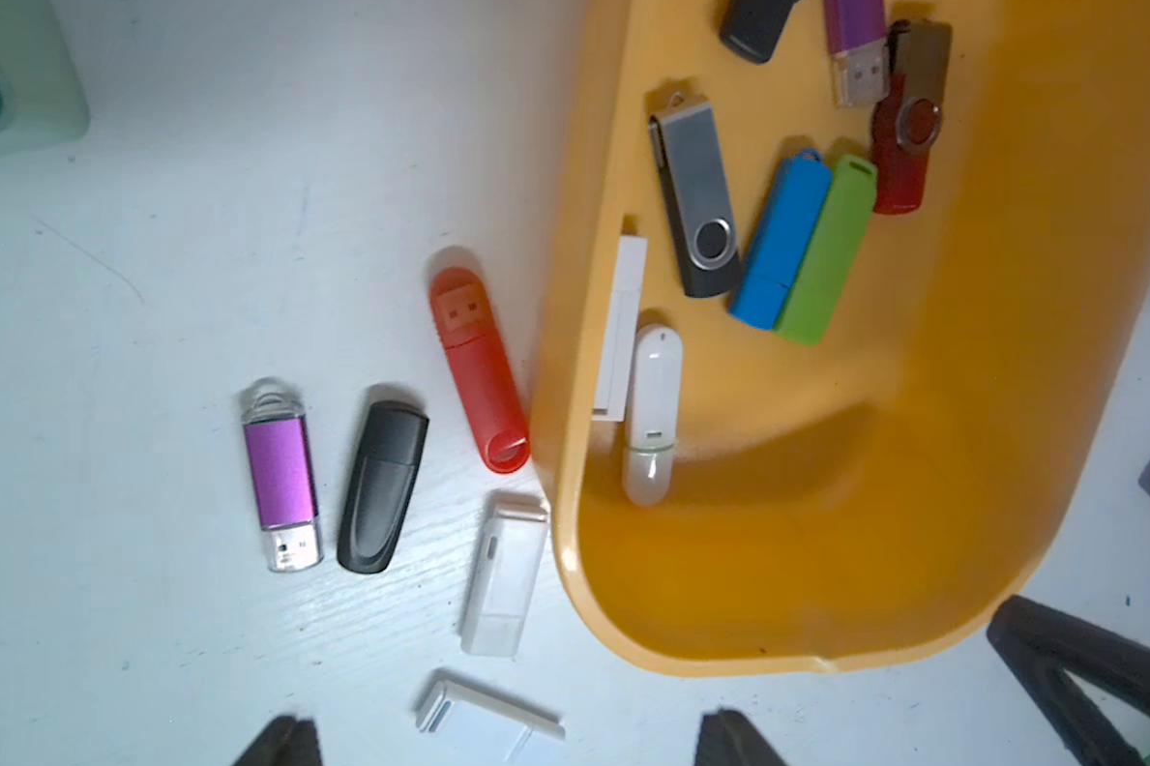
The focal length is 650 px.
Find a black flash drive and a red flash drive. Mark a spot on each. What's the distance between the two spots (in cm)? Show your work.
Black flash drive: pixel (382, 486), depth ≈ 19.9 cm
Red flash drive: pixel (479, 360), depth ≈ 19.7 cm
Difference across the image ≈ 4.7 cm
Depth difference = 19.9 − 19.7 = 0.2 cm
Total distance = √(difference across the image² + depth difference²) = √(4.7² + 0.2²) = 4.7 cm
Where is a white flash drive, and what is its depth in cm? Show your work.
Pixel: (503, 574)
Edge pixels: (485, 656), (523, 492)
Size in the image = √((523 − 485)² + (656 − 492)²) = 168 px
True size ≈ 5.6 cm
Depth = focal length × true size ÷ size in the image = 650 × 5.6 ÷ 168 = 21.7 cm
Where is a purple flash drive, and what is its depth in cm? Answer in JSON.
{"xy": [280, 490], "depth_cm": 19.2}
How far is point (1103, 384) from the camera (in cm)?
19.7
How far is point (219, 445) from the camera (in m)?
0.192
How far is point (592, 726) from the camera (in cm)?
25.8
